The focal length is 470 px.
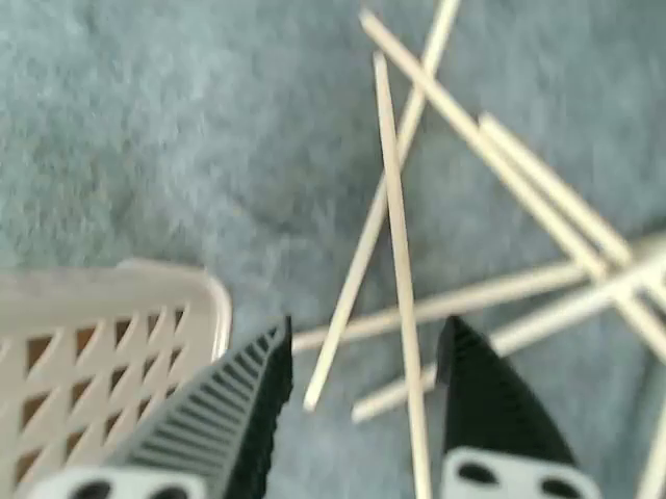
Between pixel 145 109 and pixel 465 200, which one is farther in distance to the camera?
pixel 145 109

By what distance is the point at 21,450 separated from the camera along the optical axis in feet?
0.440

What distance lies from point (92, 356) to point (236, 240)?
0.079 meters

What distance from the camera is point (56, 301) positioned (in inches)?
5.68

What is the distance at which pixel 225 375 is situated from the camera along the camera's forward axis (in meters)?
0.100

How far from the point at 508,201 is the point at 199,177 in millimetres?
134

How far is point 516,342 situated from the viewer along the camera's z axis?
176 mm

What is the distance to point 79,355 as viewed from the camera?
0.492 ft

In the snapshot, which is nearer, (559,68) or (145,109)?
(559,68)

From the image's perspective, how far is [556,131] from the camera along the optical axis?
170 millimetres

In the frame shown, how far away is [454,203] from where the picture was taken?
0.597 feet

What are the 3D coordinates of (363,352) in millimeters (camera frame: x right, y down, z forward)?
(13, 42, 195)

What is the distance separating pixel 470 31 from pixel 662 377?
0.142 meters

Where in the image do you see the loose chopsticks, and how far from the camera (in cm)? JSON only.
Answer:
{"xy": [401, 270], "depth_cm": 18.9}

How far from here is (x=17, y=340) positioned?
0.128 m

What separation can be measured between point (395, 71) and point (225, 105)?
0.253 ft

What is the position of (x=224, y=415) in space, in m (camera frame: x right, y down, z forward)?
(-0.020, 0.031, 0.089)

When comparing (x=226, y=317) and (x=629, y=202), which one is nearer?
(x=629, y=202)
